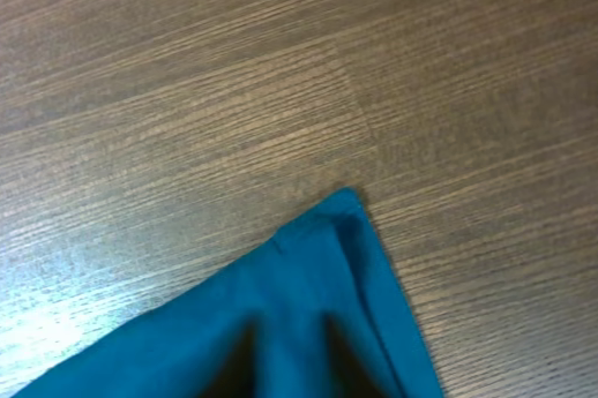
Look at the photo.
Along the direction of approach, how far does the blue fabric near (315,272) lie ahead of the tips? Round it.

7 cm

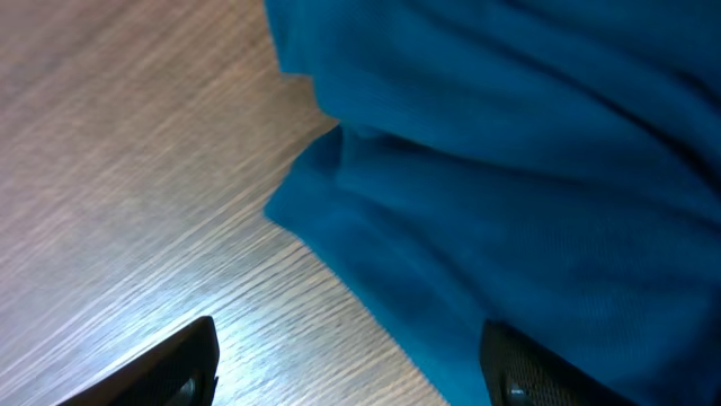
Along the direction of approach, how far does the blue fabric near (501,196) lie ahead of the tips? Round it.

4 cm

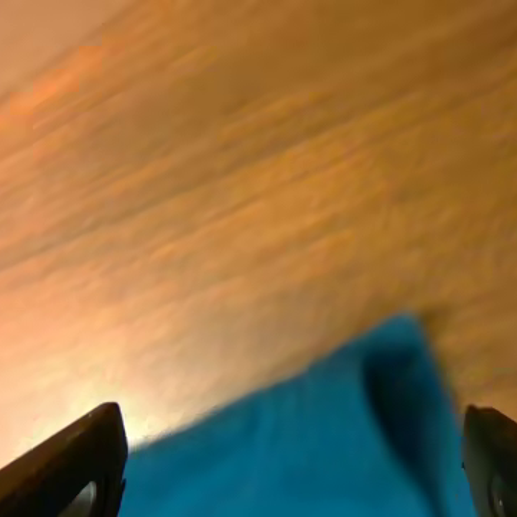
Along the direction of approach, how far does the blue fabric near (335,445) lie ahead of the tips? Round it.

5 cm

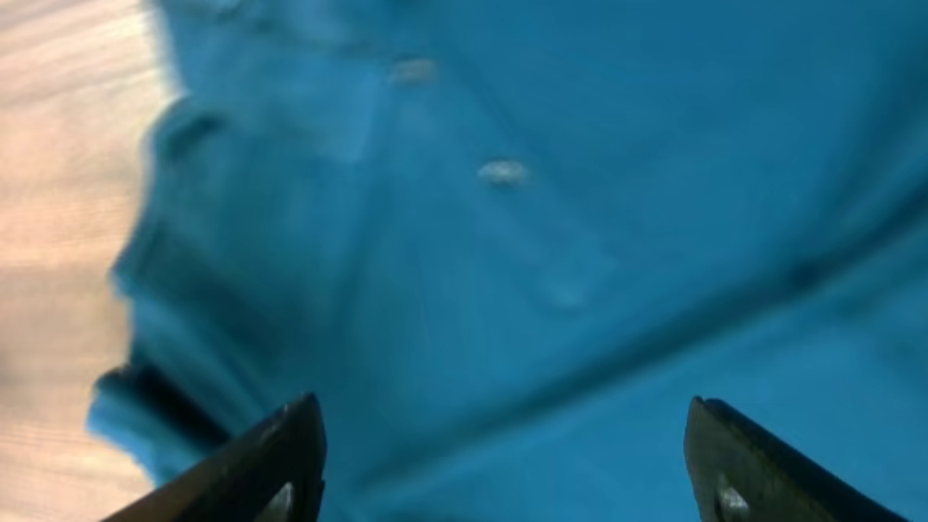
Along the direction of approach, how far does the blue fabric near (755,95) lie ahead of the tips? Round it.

14 cm

